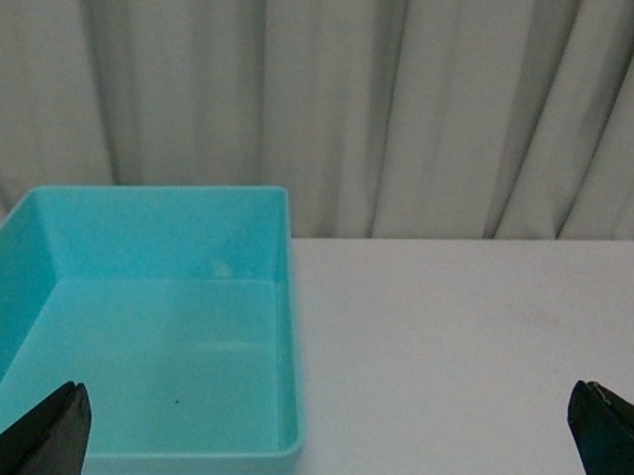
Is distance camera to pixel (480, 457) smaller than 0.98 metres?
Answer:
yes
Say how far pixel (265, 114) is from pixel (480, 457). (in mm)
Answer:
364 millimetres
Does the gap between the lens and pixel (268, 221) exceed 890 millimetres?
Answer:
no
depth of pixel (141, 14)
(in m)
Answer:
0.541 metres
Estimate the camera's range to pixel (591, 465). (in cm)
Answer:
9.8 centimetres
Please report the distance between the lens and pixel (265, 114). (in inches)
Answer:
23.5 inches
